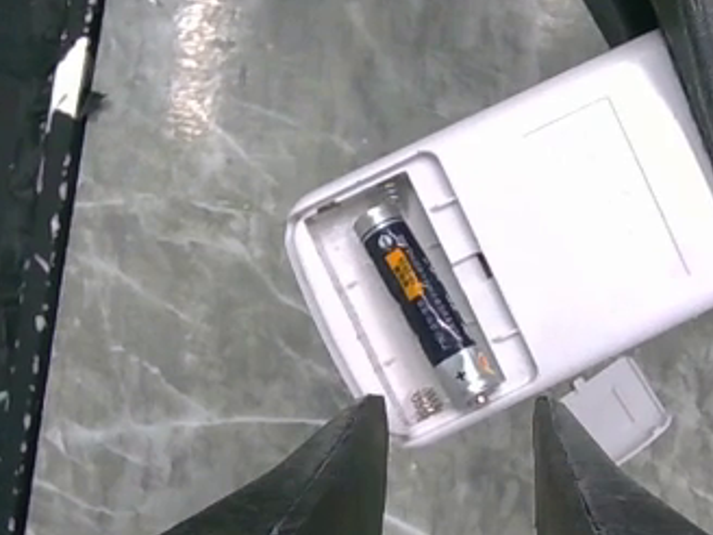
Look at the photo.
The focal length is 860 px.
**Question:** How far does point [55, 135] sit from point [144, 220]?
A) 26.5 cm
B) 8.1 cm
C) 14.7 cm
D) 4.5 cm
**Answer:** D)

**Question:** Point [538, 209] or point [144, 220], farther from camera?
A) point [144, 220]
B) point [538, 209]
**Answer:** A)

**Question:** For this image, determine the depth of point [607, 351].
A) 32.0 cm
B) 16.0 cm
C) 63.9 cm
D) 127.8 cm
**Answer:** B)

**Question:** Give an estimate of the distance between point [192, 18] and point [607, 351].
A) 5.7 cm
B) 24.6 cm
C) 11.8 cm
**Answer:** B)

